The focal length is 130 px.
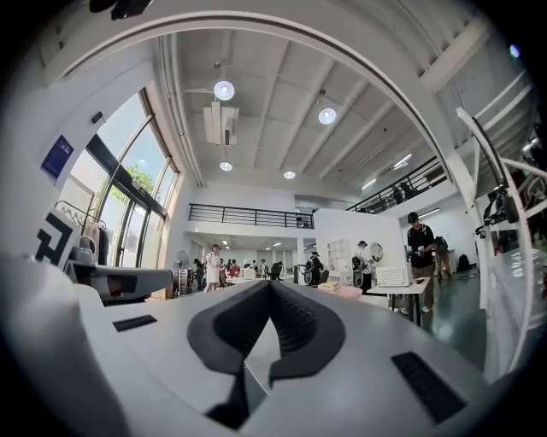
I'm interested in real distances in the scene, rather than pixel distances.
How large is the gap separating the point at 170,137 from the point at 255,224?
15.432ft

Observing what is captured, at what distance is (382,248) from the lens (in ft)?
10.078

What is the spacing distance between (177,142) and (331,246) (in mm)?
6999

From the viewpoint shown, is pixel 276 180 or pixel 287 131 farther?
pixel 276 180

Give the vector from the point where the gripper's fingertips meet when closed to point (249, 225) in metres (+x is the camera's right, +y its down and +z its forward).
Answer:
(-0.992, 0.341, 5.535)

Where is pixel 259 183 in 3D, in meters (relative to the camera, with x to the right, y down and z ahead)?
(-0.650, -1.635, 6.241)

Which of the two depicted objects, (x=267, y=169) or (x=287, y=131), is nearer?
(x=287, y=131)

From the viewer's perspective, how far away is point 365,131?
371.1 cm

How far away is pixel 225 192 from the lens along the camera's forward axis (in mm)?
5909

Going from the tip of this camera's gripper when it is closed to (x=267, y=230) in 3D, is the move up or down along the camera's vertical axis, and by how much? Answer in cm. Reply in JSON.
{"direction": "down", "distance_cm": 57.4}

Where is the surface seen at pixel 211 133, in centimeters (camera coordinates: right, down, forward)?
(-215.1, -294.8, 383.7)

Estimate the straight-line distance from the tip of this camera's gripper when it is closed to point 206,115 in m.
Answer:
5.008

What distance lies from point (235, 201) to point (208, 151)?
8.220ft

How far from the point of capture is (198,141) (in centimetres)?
431.1

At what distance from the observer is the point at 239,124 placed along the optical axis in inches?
162.02

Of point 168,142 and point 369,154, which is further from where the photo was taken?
point 369,154

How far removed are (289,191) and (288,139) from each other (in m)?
2.585

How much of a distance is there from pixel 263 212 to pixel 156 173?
4.599m

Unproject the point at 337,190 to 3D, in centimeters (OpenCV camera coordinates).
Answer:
(362.4, -147.0, 671.4)

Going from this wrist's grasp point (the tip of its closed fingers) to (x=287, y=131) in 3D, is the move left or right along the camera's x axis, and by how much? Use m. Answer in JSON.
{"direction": "right", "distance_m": 0.602}

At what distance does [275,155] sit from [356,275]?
5577 millimetres

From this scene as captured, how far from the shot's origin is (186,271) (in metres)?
3.592

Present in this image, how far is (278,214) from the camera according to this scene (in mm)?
6109

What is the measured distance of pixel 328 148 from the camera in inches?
194.46

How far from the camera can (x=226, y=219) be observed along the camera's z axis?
550.5 centimetres
